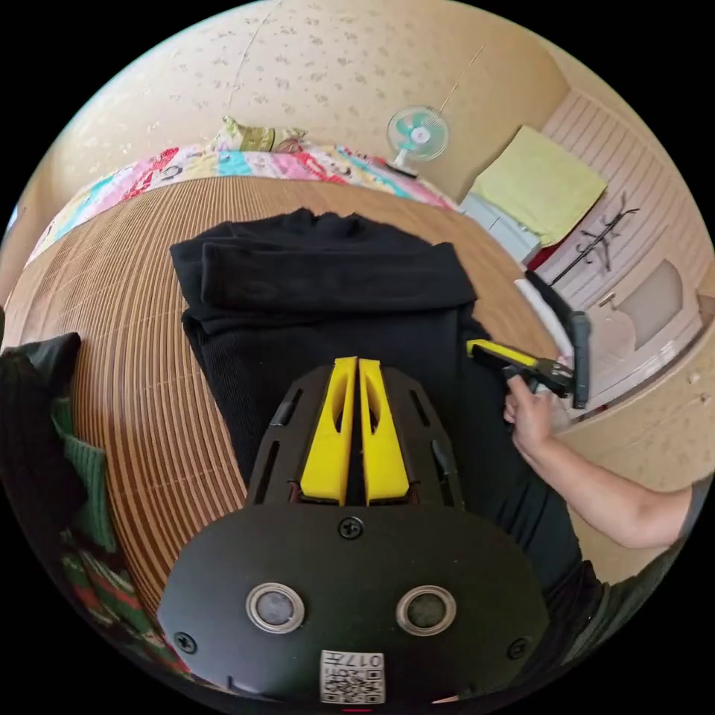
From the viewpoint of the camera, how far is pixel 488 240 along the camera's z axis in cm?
81.9

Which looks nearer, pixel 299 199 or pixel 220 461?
pixel 220 461

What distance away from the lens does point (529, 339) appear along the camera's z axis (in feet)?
1.620

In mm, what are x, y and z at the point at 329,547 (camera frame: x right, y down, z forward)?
(-8, 46, 41)

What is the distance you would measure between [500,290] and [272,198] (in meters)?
0.699

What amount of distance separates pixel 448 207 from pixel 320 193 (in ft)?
2.579

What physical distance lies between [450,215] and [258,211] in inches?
34.51

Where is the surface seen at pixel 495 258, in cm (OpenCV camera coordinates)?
(57.2, -45.3, 71.7)

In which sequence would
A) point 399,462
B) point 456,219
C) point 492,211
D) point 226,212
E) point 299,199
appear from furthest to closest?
point 492,211, point 456,219, point 299,199, point 226,212, point 399,462

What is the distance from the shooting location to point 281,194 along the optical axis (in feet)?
1.344

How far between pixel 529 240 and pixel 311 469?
2160 mm

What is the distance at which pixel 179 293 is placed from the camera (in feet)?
0.653

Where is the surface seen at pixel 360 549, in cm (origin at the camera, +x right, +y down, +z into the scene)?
(0.0, 4.6, 4.1)

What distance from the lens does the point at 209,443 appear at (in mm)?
150

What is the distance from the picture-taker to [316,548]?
0.041m

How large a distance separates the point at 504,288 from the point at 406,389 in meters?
0.725

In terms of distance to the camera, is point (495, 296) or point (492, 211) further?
point (492, 211)

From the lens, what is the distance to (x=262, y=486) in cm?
6.1

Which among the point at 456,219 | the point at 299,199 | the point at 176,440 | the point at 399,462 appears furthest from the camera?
the point at 456,219

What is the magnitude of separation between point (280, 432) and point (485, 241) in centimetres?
110.5

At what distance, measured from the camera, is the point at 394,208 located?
58.1 centimetres

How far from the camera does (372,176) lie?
747 millimetres

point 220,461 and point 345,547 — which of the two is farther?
point 220,461
